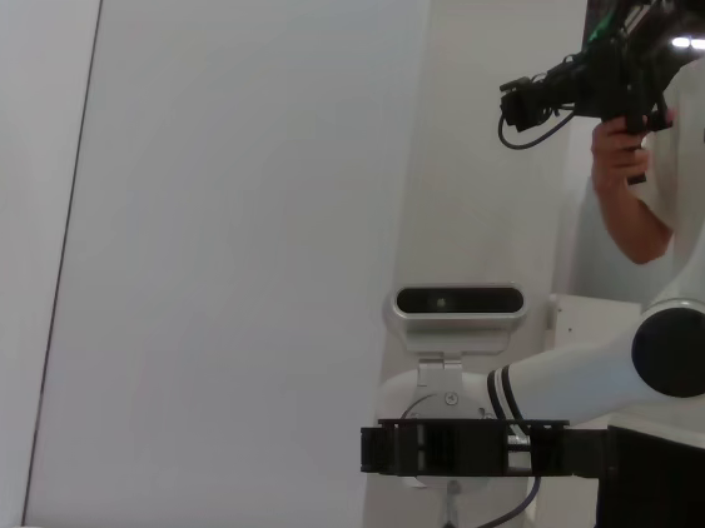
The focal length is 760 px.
(1) Is the separation between pixel (137, 172) and the camera under 2 m?
A: Yes
B: No
Solution: A
(2) Kindly provide the distance between pixel (46, 65) and pixel (170, 354).
A: 0.170 m
B: 0.723 m
C: 0.082 m
D: 0.351 m
Solution: D
(3) What's the distance from my viewpoint to pixel (95, 307)?
A: 1.663 m
B: 3.041 m
C: 5.561 m
D: 0.909 m
Solution: D
